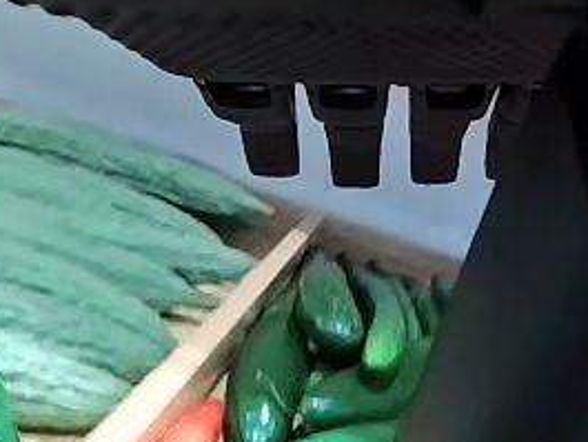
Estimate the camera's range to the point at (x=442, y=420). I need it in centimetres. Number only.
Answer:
6.2
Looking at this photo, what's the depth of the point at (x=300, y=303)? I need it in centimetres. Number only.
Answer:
45.8
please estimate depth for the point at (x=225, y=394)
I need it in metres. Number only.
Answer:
0.390
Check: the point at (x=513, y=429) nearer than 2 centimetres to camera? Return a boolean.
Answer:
False
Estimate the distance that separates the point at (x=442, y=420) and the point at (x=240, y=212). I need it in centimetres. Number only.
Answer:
55.4
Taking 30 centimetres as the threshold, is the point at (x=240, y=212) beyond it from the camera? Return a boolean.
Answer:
True
